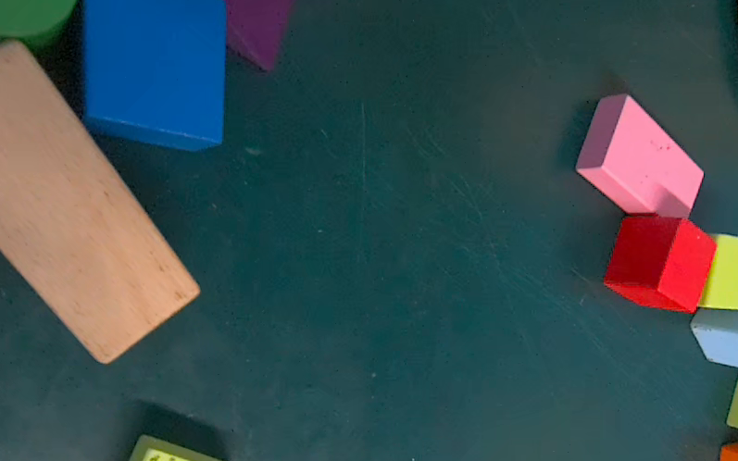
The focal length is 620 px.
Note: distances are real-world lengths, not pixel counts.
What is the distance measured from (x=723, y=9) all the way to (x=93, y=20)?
0.26m

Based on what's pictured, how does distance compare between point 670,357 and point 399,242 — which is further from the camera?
point 670,357

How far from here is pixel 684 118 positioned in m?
0.29

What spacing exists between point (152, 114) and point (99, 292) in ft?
0.13

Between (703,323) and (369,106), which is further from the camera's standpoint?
(703,323)

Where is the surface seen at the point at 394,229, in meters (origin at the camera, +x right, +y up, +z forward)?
(0.009, -0.001, 0.220)

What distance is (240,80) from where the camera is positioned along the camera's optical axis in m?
0.20

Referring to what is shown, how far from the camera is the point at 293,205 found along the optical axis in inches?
8.04

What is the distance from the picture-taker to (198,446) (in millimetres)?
191

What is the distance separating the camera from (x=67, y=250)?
150 millimetres

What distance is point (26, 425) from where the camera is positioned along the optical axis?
0.561 feet

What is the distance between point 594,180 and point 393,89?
3.65 inches

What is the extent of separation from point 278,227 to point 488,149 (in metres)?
0.08

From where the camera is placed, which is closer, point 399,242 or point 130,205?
point 130,205

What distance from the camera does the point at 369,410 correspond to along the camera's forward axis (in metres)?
0.22

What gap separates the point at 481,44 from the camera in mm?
234

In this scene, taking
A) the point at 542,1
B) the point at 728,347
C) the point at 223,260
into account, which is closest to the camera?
the point at 223,260

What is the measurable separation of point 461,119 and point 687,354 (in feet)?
0.57

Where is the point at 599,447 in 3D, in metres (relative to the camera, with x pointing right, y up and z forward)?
(0.110, -0.096, 0.275)

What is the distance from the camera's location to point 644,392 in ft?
0.94

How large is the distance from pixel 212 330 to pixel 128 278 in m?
0.04

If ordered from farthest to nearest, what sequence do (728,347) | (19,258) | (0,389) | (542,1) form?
(728,347)
(542,1)
(0,389)
(19,258)

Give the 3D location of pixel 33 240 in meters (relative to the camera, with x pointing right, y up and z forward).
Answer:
(-0.072, -0.004, 0.148)
